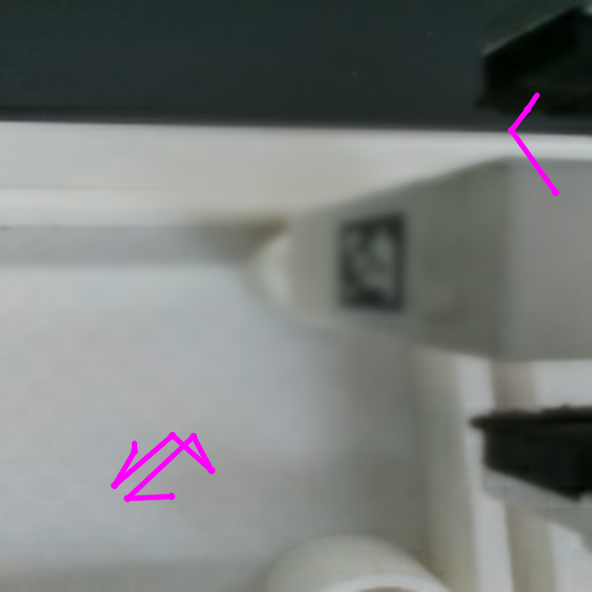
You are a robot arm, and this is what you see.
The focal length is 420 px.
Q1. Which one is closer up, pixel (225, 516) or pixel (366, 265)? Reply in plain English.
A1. That's pixel (366, 265).

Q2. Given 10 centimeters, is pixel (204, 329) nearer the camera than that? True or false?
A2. false

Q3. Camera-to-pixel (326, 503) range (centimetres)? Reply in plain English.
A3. About 15.9 centimeters from the camera.

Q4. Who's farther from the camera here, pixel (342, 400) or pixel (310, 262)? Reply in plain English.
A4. It would be pixel (342, 400).

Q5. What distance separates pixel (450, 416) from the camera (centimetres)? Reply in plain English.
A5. Maybe 14.9 centimeters.

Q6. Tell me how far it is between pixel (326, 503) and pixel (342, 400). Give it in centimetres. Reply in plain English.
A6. approx 3.8 centimeters

